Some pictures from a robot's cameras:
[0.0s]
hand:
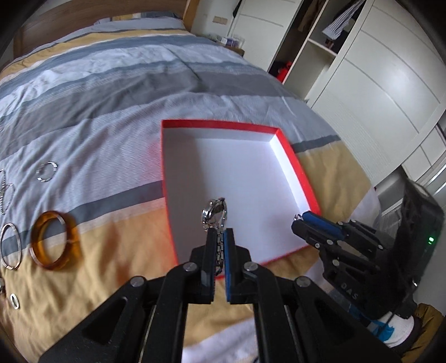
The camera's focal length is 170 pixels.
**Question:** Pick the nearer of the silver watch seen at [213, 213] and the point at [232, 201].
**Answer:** the silver watch seen at [213, 213]

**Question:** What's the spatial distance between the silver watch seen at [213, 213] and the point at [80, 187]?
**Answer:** about 18.1 cm

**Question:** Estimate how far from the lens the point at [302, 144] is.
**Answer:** about 34.0 cm

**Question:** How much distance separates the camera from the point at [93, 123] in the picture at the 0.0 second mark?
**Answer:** about 22.3 cm

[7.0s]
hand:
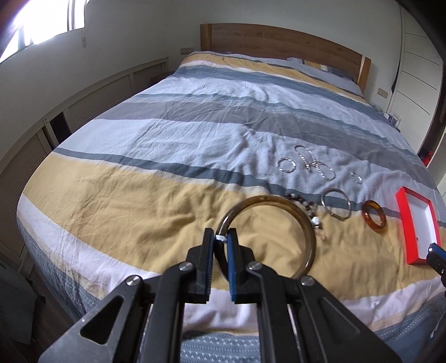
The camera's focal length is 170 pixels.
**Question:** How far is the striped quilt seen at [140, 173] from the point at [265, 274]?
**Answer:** about 30.2 cm

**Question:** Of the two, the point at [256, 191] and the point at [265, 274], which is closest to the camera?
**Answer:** the point at [265, 274]

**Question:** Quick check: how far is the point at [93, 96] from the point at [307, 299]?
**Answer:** about 148.0 cm

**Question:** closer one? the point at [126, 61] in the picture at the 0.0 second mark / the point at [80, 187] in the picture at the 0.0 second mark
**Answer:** the point at [80, 187] in the picture at the 0.0 second mark

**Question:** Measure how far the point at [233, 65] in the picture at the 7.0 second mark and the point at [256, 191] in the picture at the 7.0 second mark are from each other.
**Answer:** about 125.6 cm

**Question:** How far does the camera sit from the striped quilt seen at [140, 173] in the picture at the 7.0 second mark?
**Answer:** about 30.5 cm

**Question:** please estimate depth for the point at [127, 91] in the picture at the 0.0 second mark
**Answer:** about 28.4 cm

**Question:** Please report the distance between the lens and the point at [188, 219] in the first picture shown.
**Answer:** about 19.9 cm

